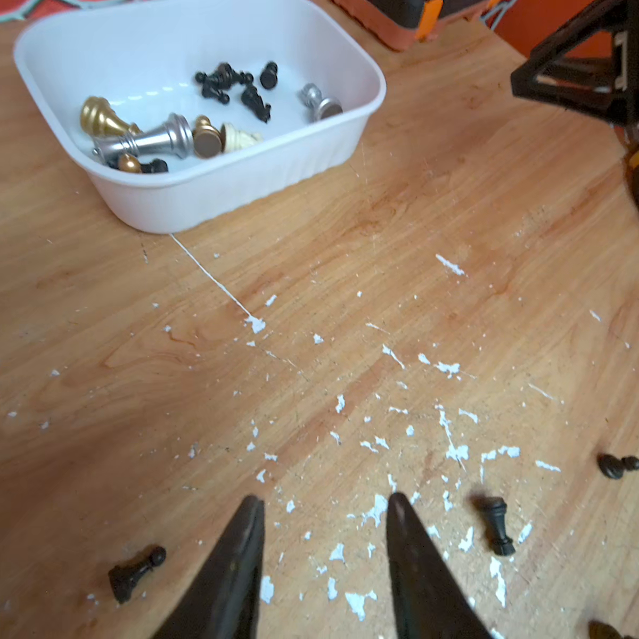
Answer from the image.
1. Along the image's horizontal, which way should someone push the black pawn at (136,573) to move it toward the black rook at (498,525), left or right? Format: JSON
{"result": "right"}
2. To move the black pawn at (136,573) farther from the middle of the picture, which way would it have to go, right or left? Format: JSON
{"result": "left"}
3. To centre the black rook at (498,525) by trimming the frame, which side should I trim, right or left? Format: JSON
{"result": "left"}
